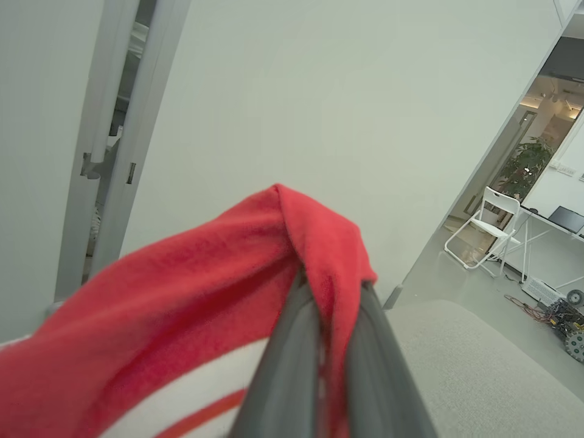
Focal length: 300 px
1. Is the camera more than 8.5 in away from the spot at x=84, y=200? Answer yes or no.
Yes.
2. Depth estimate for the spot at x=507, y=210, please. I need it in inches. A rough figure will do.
It's roughly 92 in from the lens.
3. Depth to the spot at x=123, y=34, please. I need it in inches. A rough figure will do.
I'd say 15 in.
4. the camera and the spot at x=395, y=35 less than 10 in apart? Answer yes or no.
No.
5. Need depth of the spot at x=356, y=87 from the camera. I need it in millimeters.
582 mm.
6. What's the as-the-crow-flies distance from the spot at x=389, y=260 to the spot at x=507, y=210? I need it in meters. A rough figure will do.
Best guess: 2.01 m.
